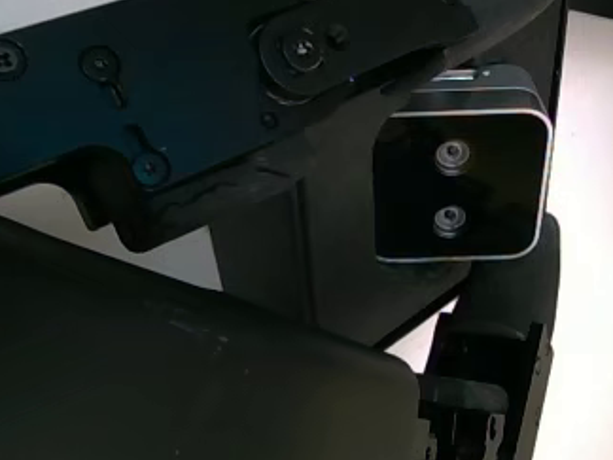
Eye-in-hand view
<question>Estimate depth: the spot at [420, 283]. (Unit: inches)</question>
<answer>6.8 inches</answer>
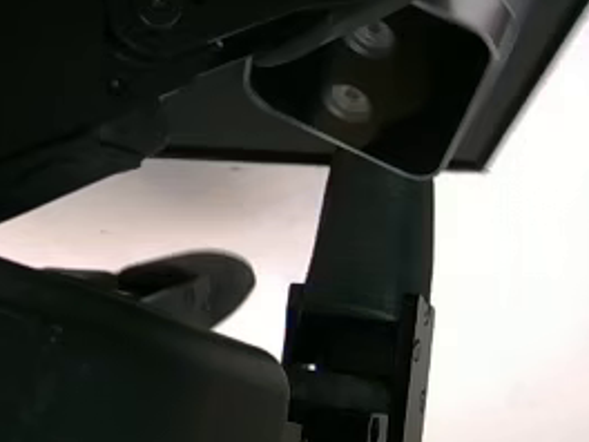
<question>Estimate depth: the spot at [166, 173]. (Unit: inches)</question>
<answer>9.7 inches</answer>
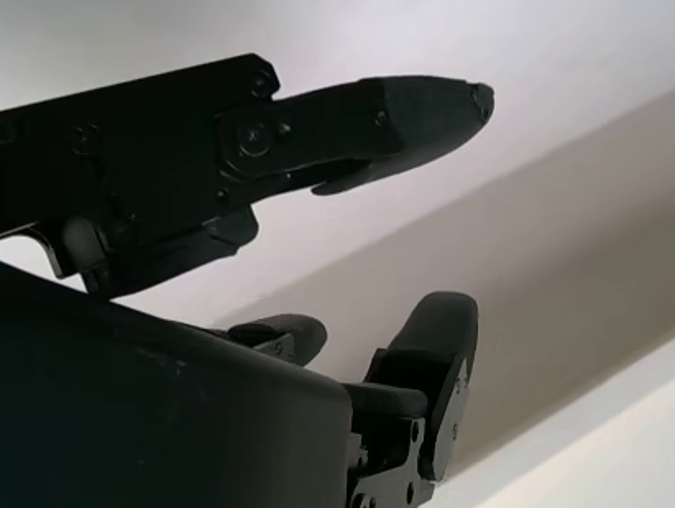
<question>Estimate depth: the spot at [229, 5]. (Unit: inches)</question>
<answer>10.7 inches</answer>
